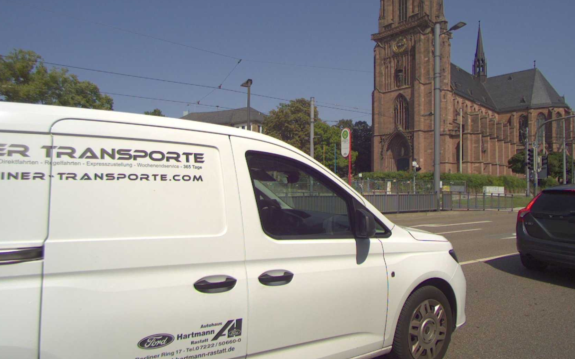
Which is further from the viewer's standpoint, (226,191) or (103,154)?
(226,191)

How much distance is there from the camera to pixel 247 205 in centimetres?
324

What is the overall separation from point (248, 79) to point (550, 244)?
5.39m

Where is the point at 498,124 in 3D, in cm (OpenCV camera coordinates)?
(4911, -1244, 8138)

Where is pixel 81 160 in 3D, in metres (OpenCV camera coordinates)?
(-0.96, -0.09, 1.56)

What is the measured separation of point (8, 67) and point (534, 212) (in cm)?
662

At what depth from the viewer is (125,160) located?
66.7 inches

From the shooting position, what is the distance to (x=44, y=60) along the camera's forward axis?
1530 millimetres

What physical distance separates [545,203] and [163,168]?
19.1ft

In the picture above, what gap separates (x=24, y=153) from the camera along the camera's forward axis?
148 centimetres

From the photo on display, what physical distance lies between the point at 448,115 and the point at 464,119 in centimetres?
363

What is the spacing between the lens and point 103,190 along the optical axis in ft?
5.00

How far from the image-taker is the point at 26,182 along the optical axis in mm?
1443

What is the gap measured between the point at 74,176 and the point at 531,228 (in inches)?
246

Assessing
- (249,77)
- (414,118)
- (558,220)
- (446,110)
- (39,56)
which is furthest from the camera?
(446,110)

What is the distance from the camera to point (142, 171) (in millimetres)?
1653

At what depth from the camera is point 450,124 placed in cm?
7418

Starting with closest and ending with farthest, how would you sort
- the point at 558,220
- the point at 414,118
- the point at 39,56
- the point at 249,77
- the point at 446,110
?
the point at 39,56 < the point at 249,77 < the point at 558,220 < the point at 414,118 < the point at 446,110

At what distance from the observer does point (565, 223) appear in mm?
5183

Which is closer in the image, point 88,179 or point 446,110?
point 88,179

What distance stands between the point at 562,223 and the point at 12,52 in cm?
660

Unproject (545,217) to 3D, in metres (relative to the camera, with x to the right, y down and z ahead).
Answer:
(3.84, 0.54, 5.23)

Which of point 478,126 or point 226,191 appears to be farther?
point 478,126
